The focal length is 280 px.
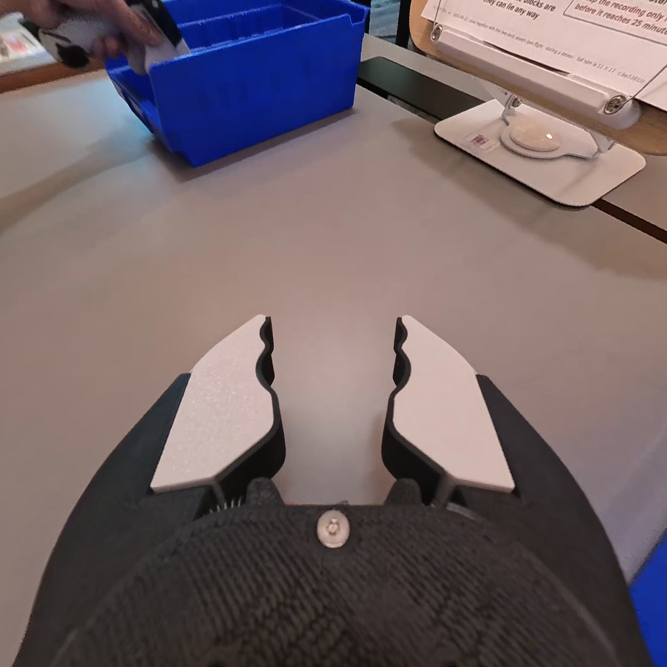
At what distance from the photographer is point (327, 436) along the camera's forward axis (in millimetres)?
193

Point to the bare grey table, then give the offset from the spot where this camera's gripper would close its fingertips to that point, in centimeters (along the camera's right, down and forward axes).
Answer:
(324, 234), offset (-0.9, -9.6, 14.9)

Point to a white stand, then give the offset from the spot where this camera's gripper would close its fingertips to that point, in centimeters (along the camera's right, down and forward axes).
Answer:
(541, 155), offset (25.7, -21.3, 20.1)

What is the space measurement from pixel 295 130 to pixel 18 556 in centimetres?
50.1

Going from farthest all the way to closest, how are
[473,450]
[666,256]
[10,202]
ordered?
[10,202]
[666,256]
[473,450]

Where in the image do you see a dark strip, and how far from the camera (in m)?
(404, 79), 0.482 m

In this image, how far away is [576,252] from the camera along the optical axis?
0.28 meters

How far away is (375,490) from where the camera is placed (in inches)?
6.95

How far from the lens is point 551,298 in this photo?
0.25 meters

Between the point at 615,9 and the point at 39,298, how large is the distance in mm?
525

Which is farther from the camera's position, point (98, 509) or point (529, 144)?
point (529, 144)

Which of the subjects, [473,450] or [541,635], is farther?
[473,450]

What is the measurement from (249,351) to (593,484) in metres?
0.23

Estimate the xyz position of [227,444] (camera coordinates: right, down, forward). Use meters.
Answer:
(-0.026, 0.027, 0.069)

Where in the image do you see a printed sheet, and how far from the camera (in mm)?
(577, 21), 223 mm

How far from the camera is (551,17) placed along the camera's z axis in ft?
0.77

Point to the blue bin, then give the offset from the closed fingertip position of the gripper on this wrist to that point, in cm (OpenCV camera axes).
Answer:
(252,83), offset (-9.4, -28.3, 18.0)

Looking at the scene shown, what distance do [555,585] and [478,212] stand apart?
0.34 m

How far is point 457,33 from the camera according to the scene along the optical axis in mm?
276

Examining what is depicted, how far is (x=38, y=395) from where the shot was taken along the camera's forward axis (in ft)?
0.69

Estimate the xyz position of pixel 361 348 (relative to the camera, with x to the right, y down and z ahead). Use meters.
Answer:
(0.023, 0.012, 0.227)

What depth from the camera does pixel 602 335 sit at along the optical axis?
0.23m
